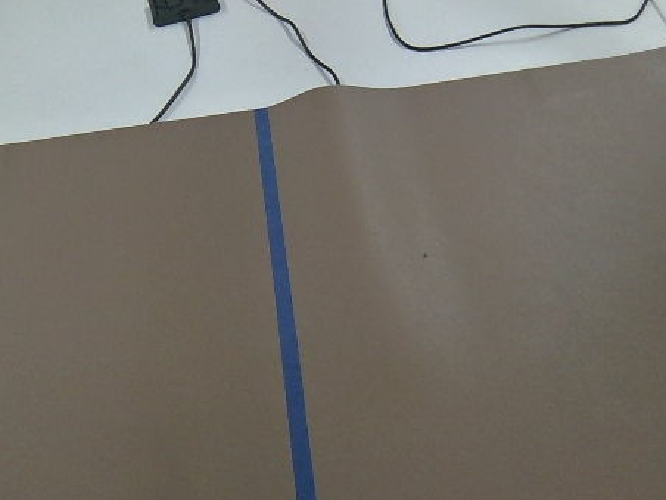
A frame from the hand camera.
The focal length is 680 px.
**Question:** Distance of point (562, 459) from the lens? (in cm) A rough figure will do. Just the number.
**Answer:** 35

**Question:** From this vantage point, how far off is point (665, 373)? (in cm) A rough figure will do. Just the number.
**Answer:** 38

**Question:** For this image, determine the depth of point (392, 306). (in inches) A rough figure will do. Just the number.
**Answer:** 16

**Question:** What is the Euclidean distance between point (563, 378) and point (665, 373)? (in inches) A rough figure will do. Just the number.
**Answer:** 2

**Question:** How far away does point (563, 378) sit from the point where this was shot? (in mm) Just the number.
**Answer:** 376

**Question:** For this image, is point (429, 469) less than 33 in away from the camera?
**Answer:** Yes.

